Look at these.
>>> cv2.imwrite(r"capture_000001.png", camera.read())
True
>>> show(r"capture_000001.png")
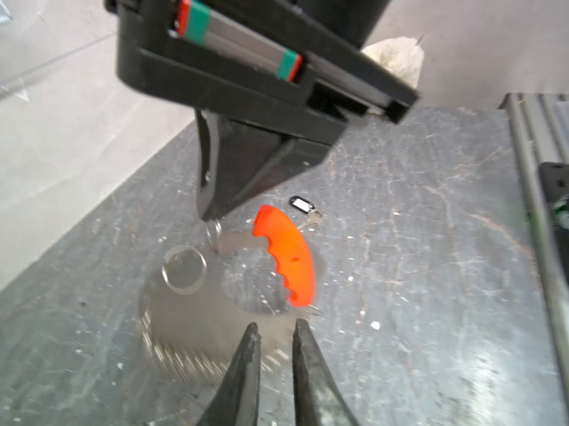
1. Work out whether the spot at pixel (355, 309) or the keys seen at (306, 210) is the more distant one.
The keys seen at (306, 210)
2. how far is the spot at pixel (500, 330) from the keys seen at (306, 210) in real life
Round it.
About 25 cm
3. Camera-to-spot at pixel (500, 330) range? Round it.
About 25 cm
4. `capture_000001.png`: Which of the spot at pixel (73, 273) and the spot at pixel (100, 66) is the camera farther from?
The spot at pixel (100, 66)
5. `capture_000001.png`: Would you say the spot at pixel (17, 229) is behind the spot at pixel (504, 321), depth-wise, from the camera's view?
Yep
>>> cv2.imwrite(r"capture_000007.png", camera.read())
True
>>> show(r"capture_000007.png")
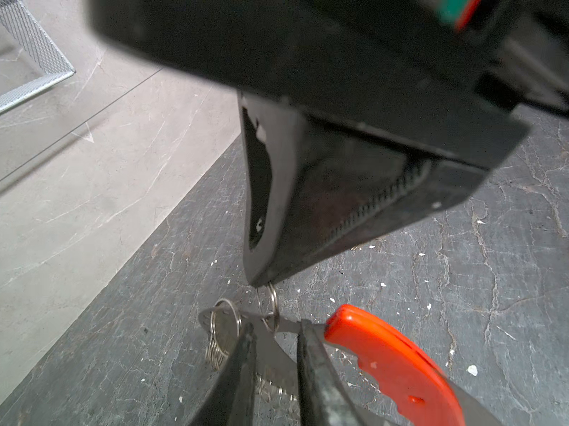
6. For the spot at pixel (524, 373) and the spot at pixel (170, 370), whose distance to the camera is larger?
The spot at pixel (170, 370)
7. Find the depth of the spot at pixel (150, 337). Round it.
About 35 cm
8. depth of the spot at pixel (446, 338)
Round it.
About 24 cm
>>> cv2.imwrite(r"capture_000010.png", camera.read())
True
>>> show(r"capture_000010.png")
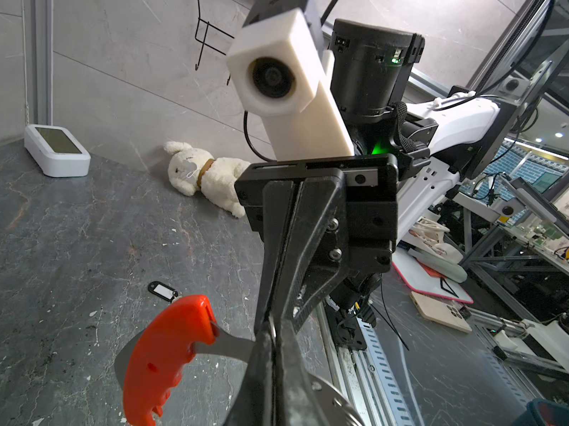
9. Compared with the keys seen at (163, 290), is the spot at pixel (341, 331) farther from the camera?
Yep
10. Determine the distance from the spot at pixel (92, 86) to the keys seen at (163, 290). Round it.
About 53 cm
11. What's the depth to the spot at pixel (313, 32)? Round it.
About 10 cm
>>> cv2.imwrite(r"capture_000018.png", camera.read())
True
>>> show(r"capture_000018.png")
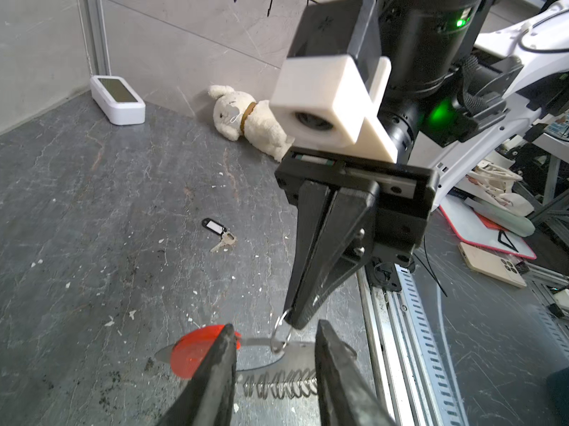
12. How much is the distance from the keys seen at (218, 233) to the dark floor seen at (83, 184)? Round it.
About 25 cm
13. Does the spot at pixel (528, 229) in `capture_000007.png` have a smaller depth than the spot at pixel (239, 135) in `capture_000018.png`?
Yep
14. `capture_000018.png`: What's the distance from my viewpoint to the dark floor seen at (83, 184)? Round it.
About 40 cm
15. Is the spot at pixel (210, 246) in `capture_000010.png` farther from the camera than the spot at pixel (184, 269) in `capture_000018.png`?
Yep
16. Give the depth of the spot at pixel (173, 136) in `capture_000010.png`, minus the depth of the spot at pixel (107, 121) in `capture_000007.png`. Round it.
20 cm
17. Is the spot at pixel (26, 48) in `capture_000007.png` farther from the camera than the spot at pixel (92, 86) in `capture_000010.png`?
Nope
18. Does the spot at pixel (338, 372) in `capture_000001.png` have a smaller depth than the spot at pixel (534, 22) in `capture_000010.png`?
Yep
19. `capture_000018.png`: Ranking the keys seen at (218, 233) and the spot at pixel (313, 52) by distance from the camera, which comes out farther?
The keys seen at (218, 233)
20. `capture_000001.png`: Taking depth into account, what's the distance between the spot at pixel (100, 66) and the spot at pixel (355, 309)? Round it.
About 62 cm
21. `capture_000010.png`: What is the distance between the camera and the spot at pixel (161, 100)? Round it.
About 59 cm
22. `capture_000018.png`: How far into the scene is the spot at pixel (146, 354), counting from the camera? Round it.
About 29 cm
